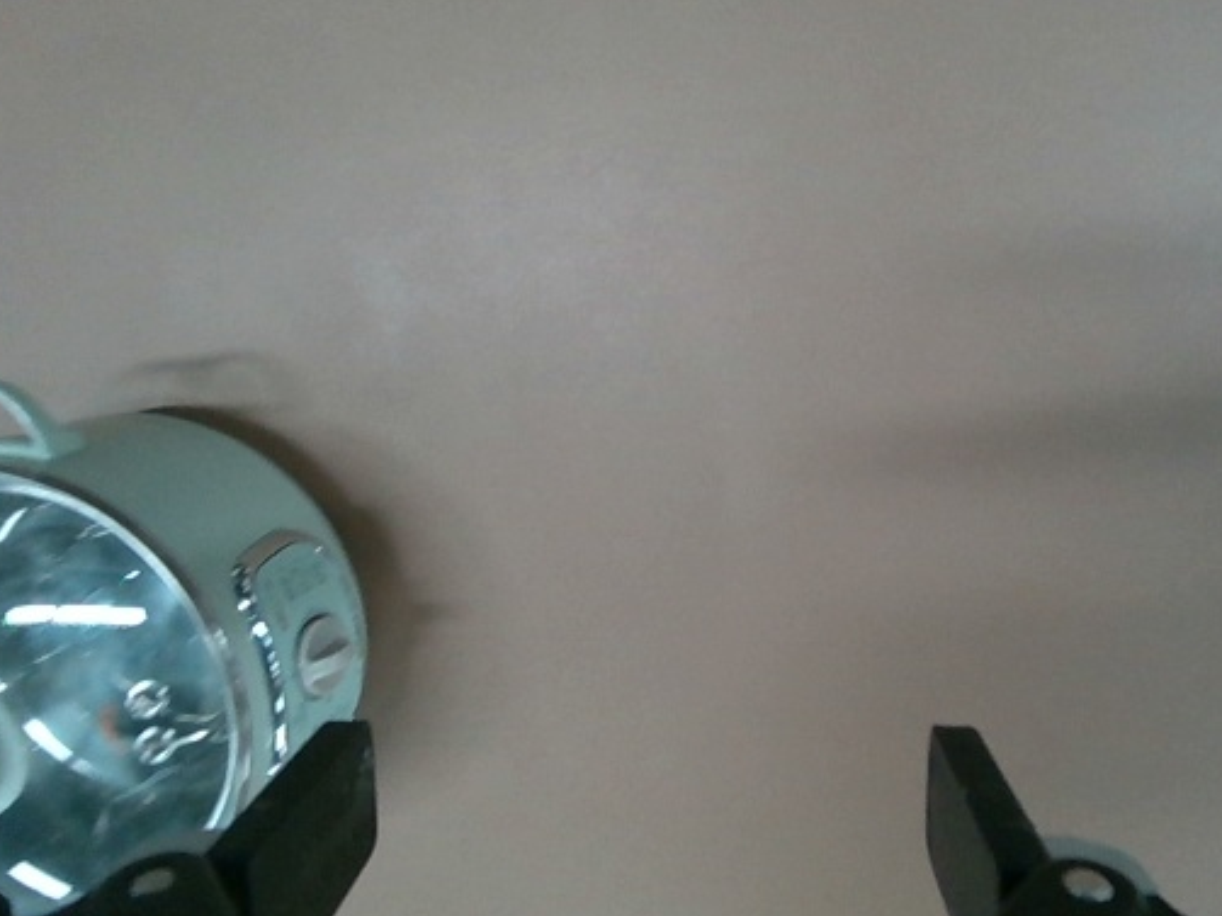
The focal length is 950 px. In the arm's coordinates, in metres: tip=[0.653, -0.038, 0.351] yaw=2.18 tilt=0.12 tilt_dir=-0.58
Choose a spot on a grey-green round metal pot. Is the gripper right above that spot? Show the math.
Grey-green round metal pot: at (144, 606)
Where the gripper would land: (762, 449)
Offset right in the picture: about -0.325 m
Offset up in the picture: about -0.074 m
Picture right, in the arm's axes = (cos(yaw), sin(yaw)) = (cos(2.18), sin(2.18)) = (-0.572, 0.820)
Picture up, in the arm's axes = (-sin(yaw), cos(yaw)) = (-0.820, -0.572)
Move = offset right * picture right + offset up * picture up = -0.325 * (-0.572, 0.820) + (-0.074) * (-0.820, -0.572) = (0.247, -0.224) m
Target = tip + move = (0.653, -0.038) + (0.247, -0.224) = (0.900, -0.262) m
Distance to move = sqrt(0.247^2 + (-0.224)^2) = 0.333 m
Lined up (within 0.02 m)? 0.333 >= 0.02, so no
